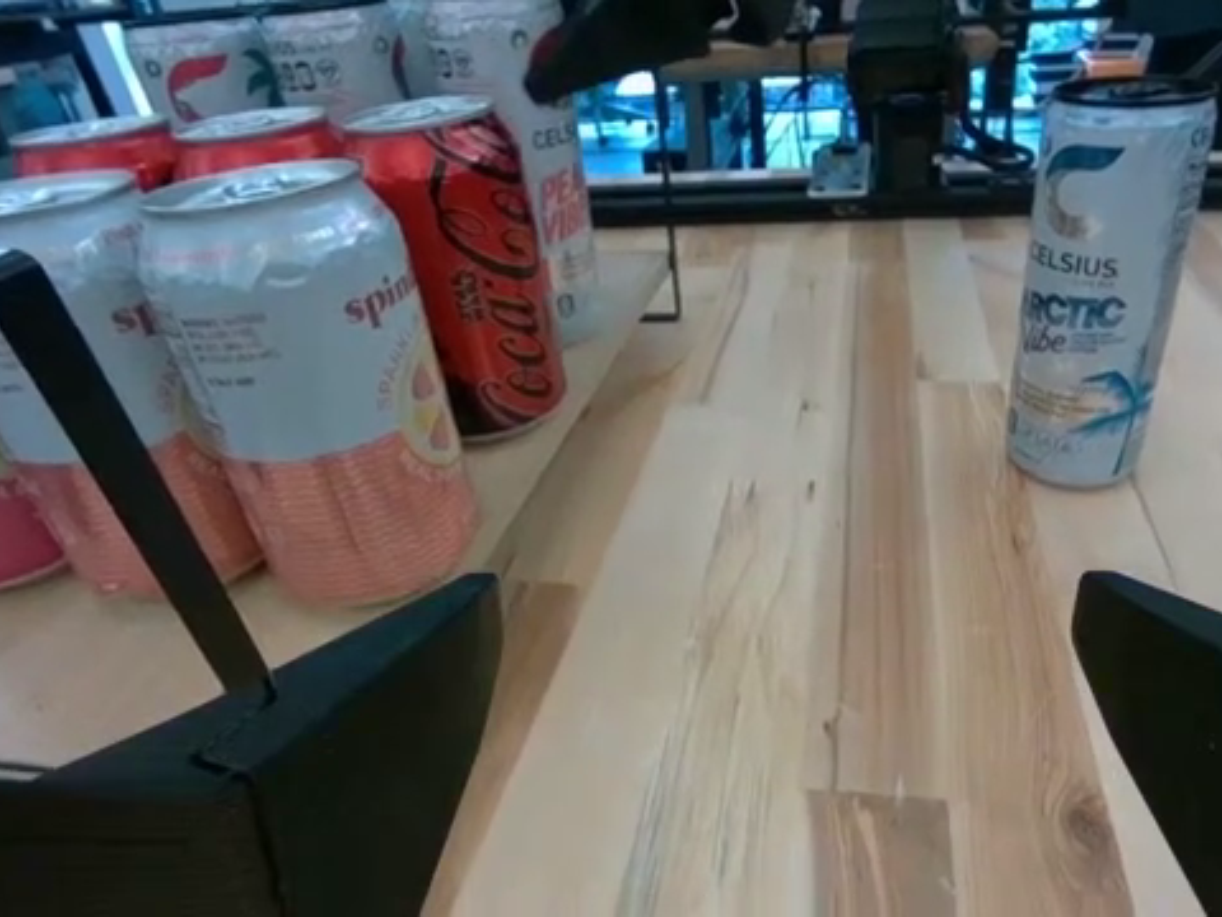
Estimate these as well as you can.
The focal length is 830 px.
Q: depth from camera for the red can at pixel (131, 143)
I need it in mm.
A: Roughly 293 mm
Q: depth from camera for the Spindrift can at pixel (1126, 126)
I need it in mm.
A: Roughly 282 mm
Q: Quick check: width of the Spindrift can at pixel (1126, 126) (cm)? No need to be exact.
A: Roughly 6 cm
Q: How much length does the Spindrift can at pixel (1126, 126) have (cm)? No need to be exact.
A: Roughly 16 cm
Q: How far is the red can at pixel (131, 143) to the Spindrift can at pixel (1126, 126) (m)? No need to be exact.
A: Roughly 0.35 m
